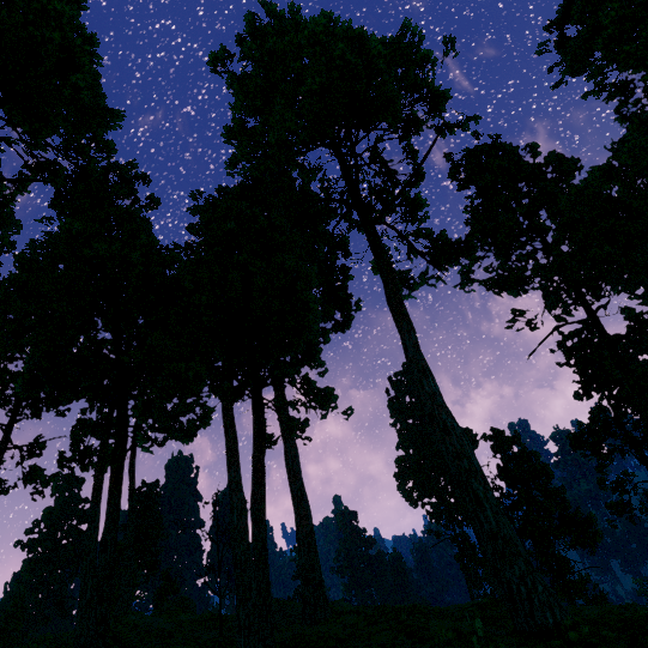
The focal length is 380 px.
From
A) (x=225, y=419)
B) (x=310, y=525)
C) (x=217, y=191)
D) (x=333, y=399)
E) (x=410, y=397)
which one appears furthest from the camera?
(x=410, y=397)

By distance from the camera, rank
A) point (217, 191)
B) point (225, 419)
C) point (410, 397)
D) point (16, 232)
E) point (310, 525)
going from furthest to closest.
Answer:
1. point (410, 397)
2. point (16, 232)
3. point (217, 191)
4. point (310, 525)
5. point (225, 419)

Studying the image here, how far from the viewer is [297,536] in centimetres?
2176

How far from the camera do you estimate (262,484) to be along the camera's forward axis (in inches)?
665

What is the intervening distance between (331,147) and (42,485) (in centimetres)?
3260

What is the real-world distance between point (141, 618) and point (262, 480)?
69.1 feet

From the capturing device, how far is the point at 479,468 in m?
13.5

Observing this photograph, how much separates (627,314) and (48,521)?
103m

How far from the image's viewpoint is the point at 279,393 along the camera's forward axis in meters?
26.9

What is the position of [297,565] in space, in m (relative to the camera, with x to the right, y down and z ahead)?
(-5.03, 46.19, 75.76)

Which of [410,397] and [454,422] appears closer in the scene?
[454,422]

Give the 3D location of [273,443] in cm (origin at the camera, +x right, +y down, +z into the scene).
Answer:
(-422, 1002, 3276)

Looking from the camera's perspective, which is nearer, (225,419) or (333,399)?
(225,419)

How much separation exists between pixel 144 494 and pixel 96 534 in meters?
50.9

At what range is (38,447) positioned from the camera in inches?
1169

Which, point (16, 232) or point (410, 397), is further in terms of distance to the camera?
point (410, 397)

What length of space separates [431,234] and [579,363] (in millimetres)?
23504

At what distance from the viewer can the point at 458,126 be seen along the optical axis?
76.3 ft

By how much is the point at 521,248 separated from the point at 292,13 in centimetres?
2339

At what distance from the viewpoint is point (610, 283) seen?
2954 cm

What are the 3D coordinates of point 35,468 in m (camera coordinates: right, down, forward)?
(-22.60, 11.30, 30.65)

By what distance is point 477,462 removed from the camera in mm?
13629
